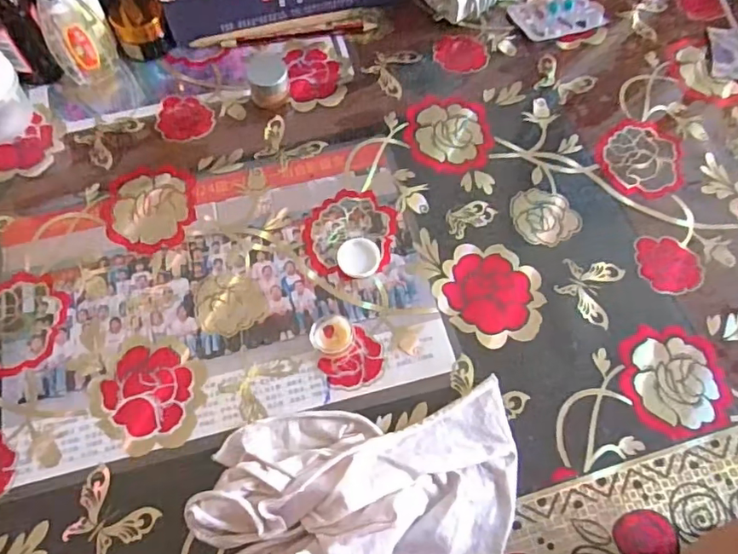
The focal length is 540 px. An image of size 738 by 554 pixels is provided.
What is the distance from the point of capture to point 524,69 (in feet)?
1.587

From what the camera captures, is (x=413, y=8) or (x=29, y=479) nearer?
(x=29, y=479)

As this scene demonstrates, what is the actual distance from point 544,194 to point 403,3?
0.240 meters

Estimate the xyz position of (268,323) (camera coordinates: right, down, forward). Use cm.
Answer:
(-7.1, 3.4, 38.0)

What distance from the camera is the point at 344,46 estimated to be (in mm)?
495

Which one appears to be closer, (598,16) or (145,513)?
(145,513)

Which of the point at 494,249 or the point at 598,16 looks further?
the point at 598,16

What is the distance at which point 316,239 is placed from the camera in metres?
0.410

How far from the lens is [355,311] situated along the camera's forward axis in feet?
1.256

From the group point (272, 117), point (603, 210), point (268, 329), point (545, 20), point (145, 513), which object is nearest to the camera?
point (145, 513)

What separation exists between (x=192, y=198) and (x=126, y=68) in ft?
0.500

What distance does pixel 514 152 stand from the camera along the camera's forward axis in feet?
1.457

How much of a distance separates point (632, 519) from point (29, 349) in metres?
0.411

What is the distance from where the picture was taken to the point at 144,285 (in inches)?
15.50

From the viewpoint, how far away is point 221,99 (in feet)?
1.546

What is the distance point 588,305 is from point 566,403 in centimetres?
7.6

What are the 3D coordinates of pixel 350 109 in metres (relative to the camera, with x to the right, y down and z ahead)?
(-0.016, -0.141, 0.465)

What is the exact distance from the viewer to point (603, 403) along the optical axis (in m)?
0.354

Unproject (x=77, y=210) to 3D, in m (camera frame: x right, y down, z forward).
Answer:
(-0.225, -0.050, 0.419)

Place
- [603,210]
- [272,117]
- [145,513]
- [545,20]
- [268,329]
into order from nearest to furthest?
[145,513]
[268,329]
[603,210]
[272,117]
[545,20]

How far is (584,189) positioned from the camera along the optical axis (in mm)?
427

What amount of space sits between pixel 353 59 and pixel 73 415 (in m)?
0.363

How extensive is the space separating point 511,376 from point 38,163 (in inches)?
15.89
